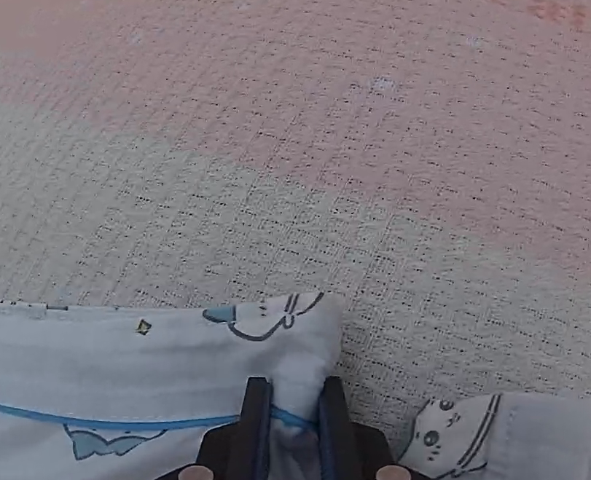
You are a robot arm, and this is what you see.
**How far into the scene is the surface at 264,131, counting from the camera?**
167 mm.

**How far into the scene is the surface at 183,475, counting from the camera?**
77 mm.

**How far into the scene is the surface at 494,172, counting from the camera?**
147 mm.

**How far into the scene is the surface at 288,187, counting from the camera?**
156 mm.

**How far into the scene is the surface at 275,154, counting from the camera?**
162 mm.

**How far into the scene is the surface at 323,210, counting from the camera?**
151 mm.

